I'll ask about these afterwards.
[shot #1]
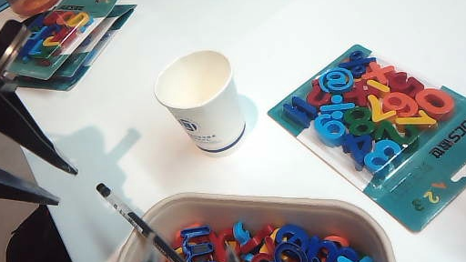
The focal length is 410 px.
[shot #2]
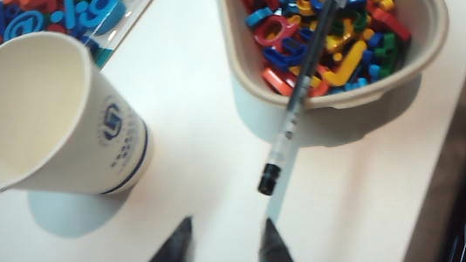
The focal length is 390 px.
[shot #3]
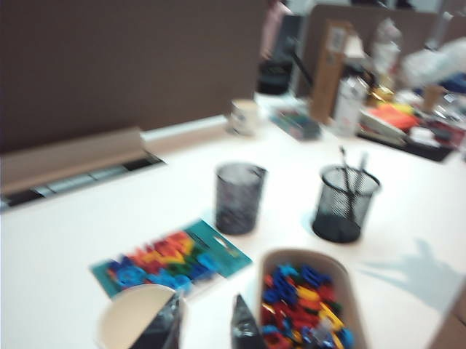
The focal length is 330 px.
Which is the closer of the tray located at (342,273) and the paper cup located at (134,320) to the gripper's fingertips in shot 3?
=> paper cup
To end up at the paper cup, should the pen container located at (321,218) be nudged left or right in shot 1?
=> left
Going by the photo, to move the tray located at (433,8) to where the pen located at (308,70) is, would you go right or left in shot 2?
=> left
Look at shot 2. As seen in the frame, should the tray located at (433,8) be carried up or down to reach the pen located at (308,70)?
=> down
